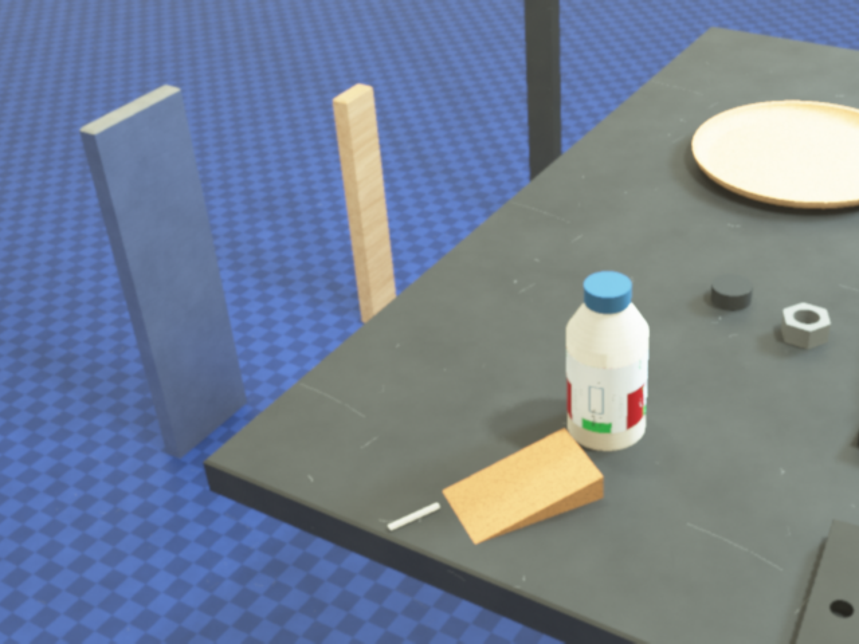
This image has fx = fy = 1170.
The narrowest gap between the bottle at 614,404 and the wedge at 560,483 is 1.1 cm.
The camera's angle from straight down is 56 degrees.
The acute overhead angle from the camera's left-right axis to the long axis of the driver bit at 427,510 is 29 degrees.
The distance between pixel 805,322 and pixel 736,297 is 5.6 cm.
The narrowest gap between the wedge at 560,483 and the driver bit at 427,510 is 0.8 cm.
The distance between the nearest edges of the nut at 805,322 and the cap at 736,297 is 3.6 cm.
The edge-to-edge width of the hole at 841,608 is 1.3 cm.
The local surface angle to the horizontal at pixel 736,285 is 0 degrees.
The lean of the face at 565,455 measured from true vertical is 78 degrees.
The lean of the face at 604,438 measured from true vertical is 0 degrees.
